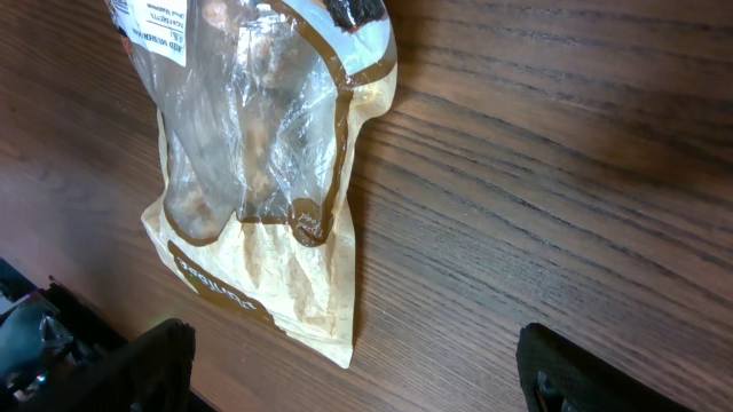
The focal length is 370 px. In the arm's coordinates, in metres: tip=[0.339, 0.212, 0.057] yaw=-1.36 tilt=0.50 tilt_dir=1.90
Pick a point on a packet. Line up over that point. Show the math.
Packet: at (268, 72)
Where the gripper would land: (443, 225)
Offset right in the picture ≈ -0.060 m
Offset up in the picture ≈ 0.056 m
Picture right, in the arm's axes = (cos(yaw), sin(yaw)) = (cos(-1.36), sin(-1.36)) = (0.209, -0.978)
Picture up, in the arm's axes = (-sin(yaw), cos(yaw)) = (0.978, 0.209)
Move = offset right * picture right + offset up * picture up = -0.060 * (0.209, -0.978) + 0.056 * (0.978, 0.209) = (0.042, 0.070) m
New position = tip + move = (0.339, 0.212) + (0.042, 0.070) = (0.381, 0.282) m
Length of the move = sqrt(0.042^2 + 0.070^2) = 0.082 m
Lined up already (within 0.02 m)? 0.082 >= 0.02, so no
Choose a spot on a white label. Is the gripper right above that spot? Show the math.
White label: at (151, 18)
Where the gripper would land: (443, 225)
Offset right in the picture ≈ -0.115 m
Offset up in the picture ≈ 0.072 m
Picture right, in the arm's axes = (cos(yaw), sin(yaw)) = (cos(-1.36), sin(-1.36)) = (0.209, -0.978)
Picture up, in the arm's axes = (-sin(yaw), cos(yaw)) = (0.978, 0.209)
Move = offset right * picture right + offset up * picture up = -0.115 * (0.209, -0.978) + 0.072 * (0.978, 0.209) = (0.046, 0.128) m
New position = tip + move = (0.339, 0.212) + (0.046, 0.128) = (0.385, 0.340) m
Length of the move = sqrt(0.046^2 + 0.128^2) = 0.136 m
Lined up (within 0.02 m)? 0.136 >= 0.02, so no
